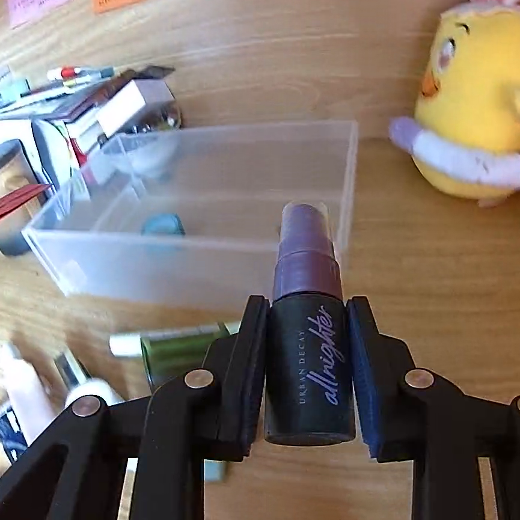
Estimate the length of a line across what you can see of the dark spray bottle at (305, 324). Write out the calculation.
Physical span ≈ 2.3 cm
Edge pixels: (269, 324), (346, 324)
Span in the image = 346 − 269 = 77 px
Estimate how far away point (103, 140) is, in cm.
40.5
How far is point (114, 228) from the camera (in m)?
0.349
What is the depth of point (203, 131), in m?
0.341
